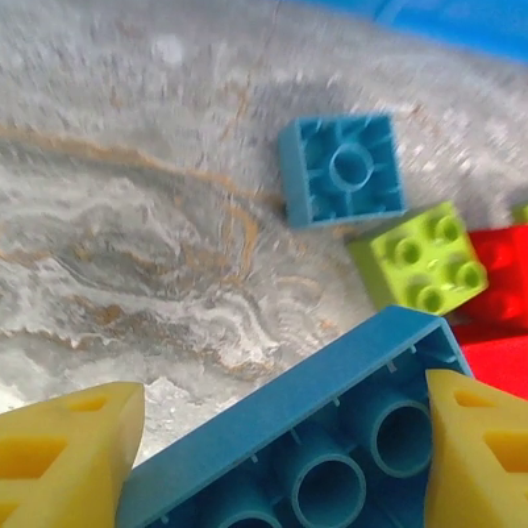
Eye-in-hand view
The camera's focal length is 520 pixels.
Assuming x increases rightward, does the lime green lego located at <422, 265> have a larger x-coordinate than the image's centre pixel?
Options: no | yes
yes
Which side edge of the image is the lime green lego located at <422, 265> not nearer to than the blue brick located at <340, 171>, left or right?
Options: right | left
left
